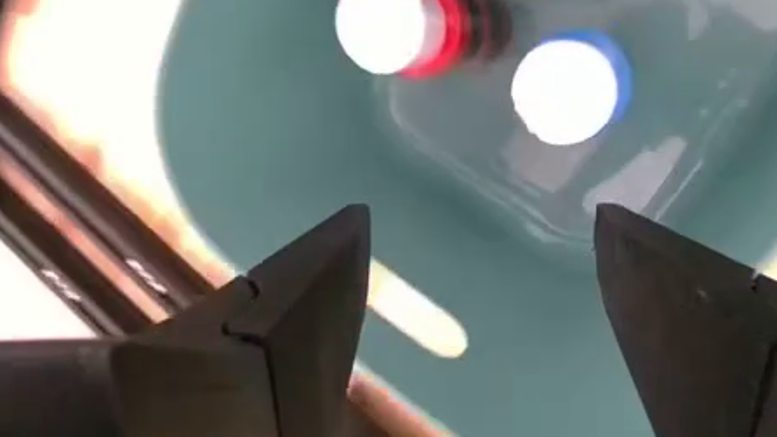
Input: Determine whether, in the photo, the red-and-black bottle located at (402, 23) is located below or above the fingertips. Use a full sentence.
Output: In the photo, the red-and-black bottle located at (402, 23) is above the fingertips.
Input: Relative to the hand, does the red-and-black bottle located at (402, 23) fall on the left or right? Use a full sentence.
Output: The side of the gripper that the red-and-black bottle located at (402, 23) is on is the left.
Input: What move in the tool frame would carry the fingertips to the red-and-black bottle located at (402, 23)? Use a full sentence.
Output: The fingertips will meet the red-and-black bottle located at (402, 23) after a gripper-frame move of 1.9 cm to the left, 3.1 cm up and 6.4 cm forward.
